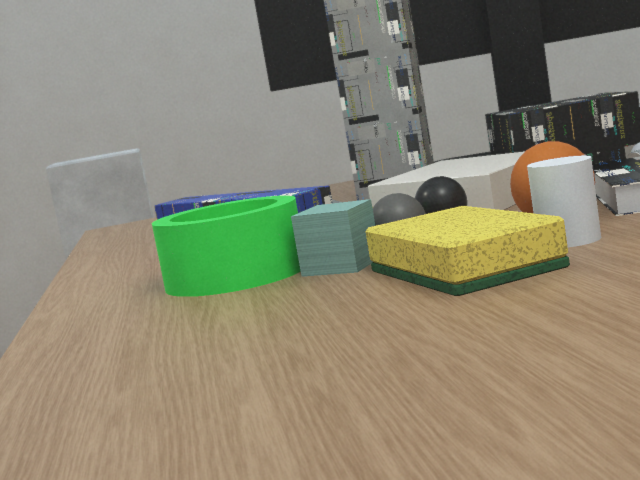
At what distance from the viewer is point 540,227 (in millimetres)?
500

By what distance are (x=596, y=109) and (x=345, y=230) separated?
38.5 cm

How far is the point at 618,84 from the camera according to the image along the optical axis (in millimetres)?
4712

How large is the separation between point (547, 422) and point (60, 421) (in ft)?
0.673

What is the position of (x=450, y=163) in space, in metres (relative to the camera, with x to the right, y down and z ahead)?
(0.119, -0.070, 0.848)

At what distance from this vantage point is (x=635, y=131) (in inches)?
34.50

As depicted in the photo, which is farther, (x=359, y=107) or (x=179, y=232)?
(x=359, y=107)

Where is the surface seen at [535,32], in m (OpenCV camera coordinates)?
(0.232, -0.224, 1.001)

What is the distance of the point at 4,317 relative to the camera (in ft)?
11.284

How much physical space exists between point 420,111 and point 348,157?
10.386 ft

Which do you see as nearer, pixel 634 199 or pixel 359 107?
pixel 634 199

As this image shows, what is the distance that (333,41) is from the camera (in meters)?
0.872

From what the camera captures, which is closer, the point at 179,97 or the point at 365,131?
the point at 365,131

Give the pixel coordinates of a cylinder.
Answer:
(567, 196)

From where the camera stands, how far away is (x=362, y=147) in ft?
2.905

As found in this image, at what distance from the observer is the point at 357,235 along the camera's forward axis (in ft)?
1.966

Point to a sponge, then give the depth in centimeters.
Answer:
(468, 248), 48.5 centimeters

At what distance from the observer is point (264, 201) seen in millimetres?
671

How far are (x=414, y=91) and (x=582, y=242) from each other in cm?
34.4
